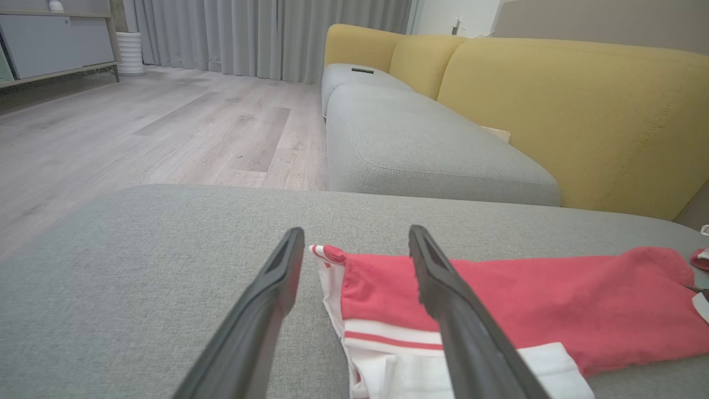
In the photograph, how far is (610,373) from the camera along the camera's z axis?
19.0cm

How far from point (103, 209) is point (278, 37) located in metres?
3.493

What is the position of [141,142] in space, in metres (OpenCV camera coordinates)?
(-1.031, -0.337, 1.277)

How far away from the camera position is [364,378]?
0.474ft

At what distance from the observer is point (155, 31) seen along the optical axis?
2912mm

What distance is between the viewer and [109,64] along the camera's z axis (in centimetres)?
205.8

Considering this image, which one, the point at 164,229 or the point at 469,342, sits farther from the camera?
the point at 164,229

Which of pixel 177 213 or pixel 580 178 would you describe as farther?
pixel 580 178

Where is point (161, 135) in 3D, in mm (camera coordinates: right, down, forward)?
(-1006, -398, 1383)

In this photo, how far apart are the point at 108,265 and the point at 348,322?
0.708 feet

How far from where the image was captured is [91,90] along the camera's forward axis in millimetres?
1901

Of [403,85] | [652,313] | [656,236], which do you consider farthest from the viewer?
[403,85]

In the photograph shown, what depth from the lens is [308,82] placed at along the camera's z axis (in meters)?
3.391

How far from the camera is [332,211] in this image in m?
0.339

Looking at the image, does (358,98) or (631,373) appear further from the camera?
(358,98)

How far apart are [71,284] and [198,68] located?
12.502 ft

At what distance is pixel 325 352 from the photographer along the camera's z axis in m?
0.181

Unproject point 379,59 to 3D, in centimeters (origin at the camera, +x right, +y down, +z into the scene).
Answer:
(23.7, -143.5, 253.0)

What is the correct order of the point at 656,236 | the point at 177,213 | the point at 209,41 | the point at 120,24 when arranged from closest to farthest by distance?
the point at 177,213 < the point at 656,236 < the point at 120,24 < the point at 209,41

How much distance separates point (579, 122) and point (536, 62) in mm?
303

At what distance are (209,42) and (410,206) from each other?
3718 mm

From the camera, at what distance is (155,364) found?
16.1 cm

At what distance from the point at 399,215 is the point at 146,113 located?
195.7 centimetres
